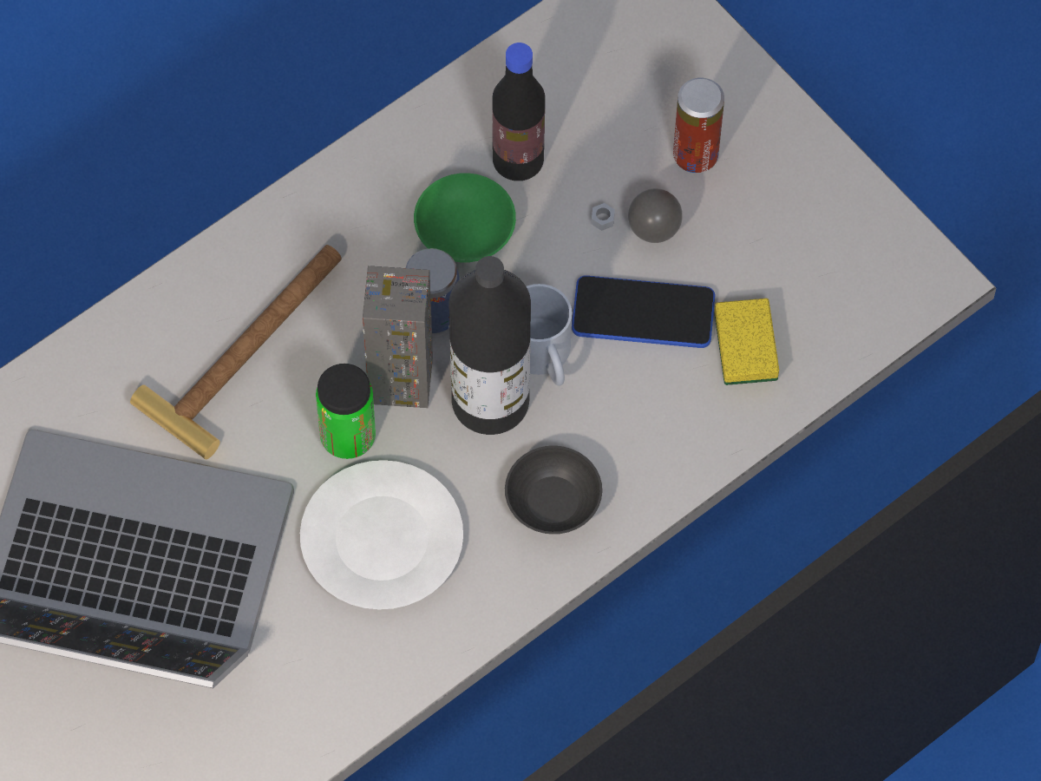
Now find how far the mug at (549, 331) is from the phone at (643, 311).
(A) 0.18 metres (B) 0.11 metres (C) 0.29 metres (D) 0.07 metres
B
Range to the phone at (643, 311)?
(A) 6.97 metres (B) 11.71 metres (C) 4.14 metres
C
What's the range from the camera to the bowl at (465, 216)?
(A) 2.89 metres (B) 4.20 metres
B
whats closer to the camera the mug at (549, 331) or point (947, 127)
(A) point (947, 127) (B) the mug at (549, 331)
B
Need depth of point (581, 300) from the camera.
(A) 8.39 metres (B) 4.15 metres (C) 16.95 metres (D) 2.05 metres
B
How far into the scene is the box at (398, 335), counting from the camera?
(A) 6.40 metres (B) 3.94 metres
B
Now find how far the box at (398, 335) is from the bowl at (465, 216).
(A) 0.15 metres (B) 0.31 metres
B
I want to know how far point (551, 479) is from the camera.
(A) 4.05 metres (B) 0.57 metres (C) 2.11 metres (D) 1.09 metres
A
